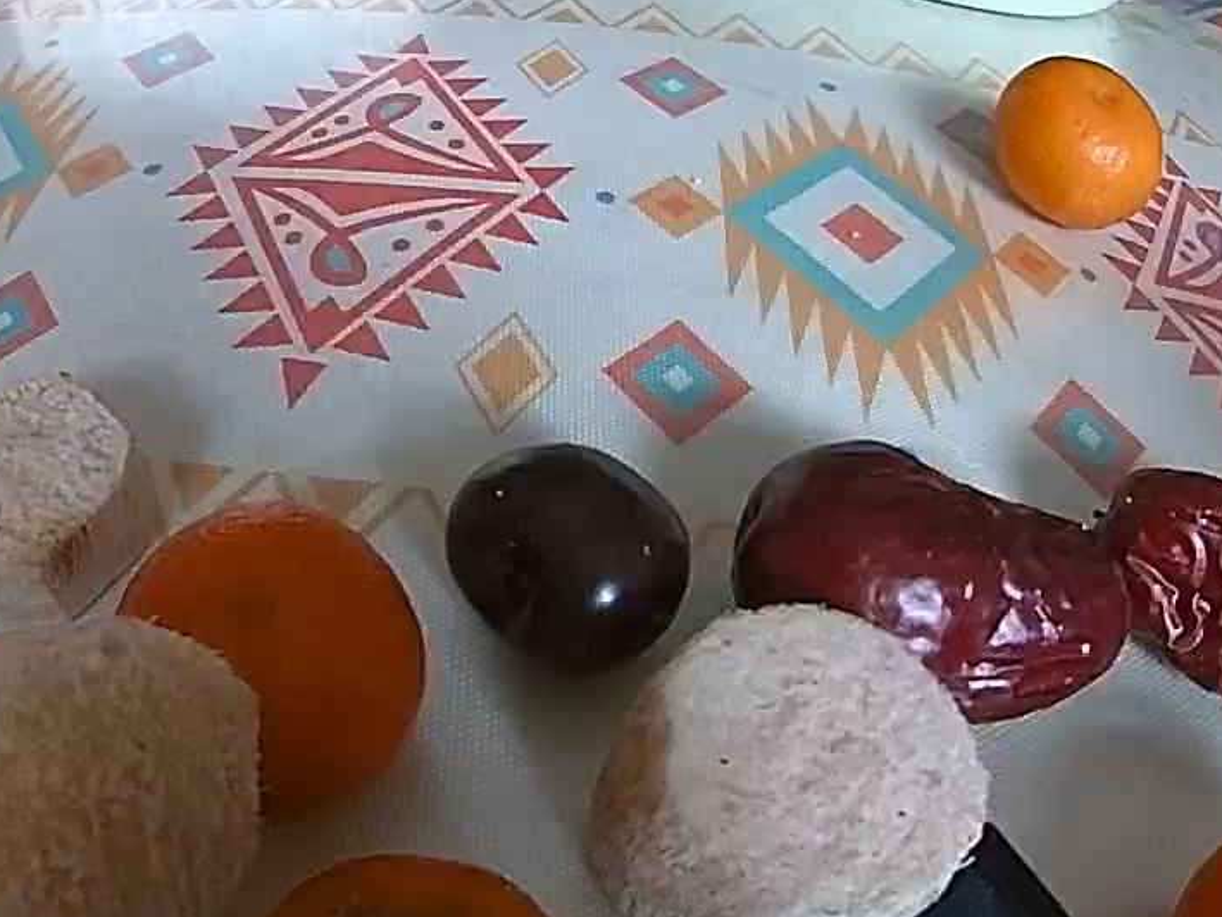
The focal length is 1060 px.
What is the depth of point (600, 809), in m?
0.099
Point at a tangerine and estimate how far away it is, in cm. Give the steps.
Pixel: (285, 593)
Endpoints: (205, 518), (384, 769)
Span in the image = sqrt((384 - 205)^2 + (769 - 518)^2) = 308 px
Actual span ≈ 3.1 cm
Distance from the camera = focal length * actual span / span in the image = 1060 * 3.1 / 308 = 10.7 cm
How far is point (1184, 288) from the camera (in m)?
0.178
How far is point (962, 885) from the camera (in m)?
0.088
